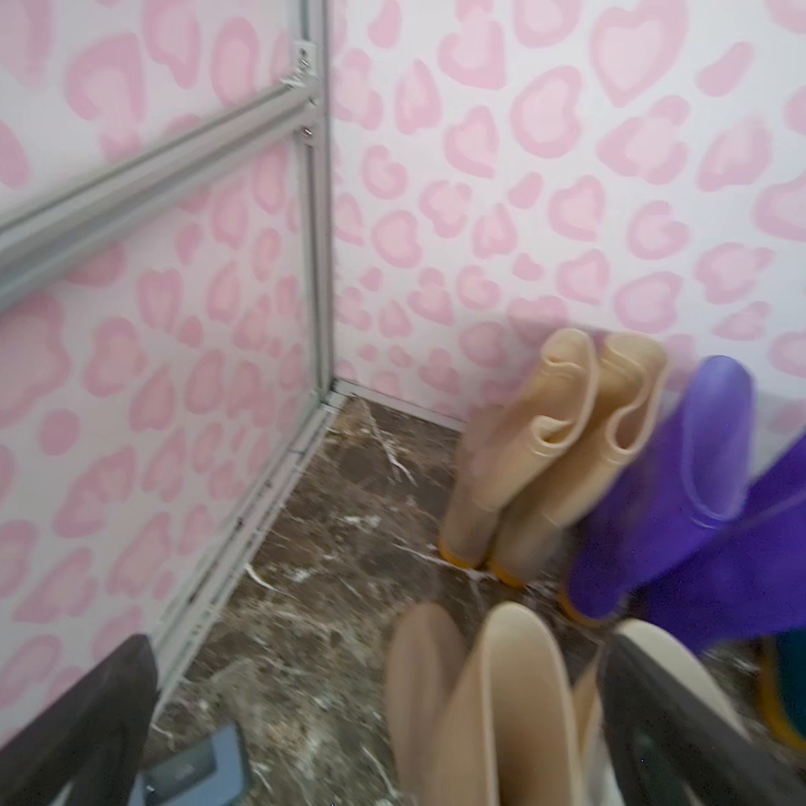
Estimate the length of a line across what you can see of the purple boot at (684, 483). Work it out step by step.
Actual span ≈ 27.9 cm
Opposite edges: (581, 622), (753, 392)
Span in pixels = √((753 - 581)² + (622 - 392)²) = 287 px
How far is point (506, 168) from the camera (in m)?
0.477
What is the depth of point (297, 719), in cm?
43.9
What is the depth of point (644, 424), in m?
0.335
